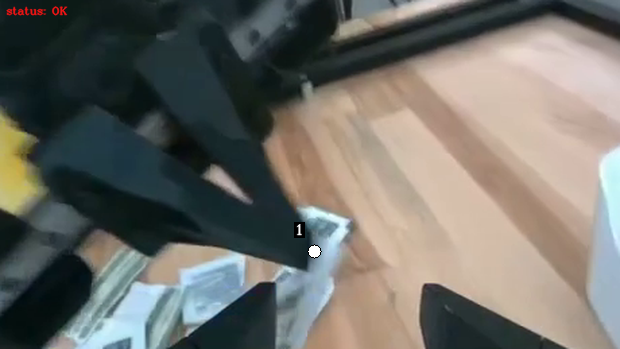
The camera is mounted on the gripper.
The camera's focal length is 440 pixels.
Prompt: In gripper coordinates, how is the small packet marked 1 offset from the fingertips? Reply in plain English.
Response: Roughly 0.5 inches to the left, 0.1 inches up and 0.8 inches forward.

